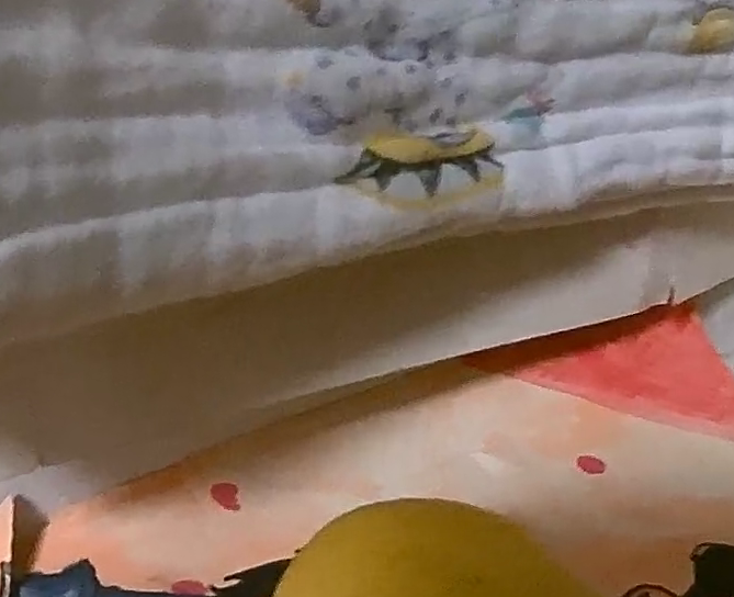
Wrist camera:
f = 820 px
Operator: Tell me the distance from the camera to pixel (585, 151). Report lengths in centimetres. Answer in JSON.
Robot: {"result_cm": 17.0}
Operator: Estimate how far from the lens pixel (462, 485) is. Report lengths in centimetres. Answer in JSON.
Robot: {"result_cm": 20.1}
Operator: Work out how far pixel (70, 47) is from pixel (462, 485). Report lengths in centimetres. Answer in JSON.
Robot: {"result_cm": 14.4}
Operator: Need depth of pixel (70, 47) from the camera. Report lengths in centimetres. Answer in JSON.
Robot: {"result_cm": 10.2}
Operator: How far from the camera would you say pixel (518, 212) is in centimetres? Answer in JSON.
Robot: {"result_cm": 16.5}
Operator: I want to know how far pixel (285, 62) is from the camera. Report lengths in centimetres. Answer in JSON.
Robot: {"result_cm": 12.9}
